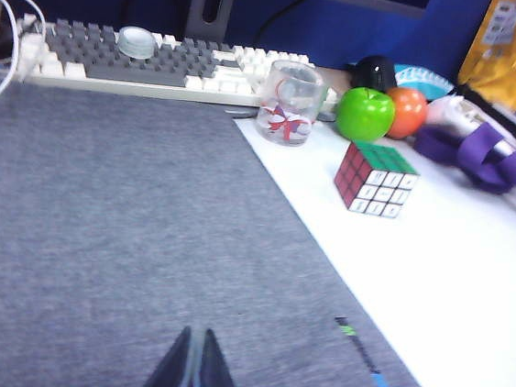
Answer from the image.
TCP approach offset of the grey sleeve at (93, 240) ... 15.7 cm
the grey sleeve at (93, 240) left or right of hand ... Left
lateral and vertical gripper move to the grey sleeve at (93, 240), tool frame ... Left: 9.1 cm, down: 10.0 cm
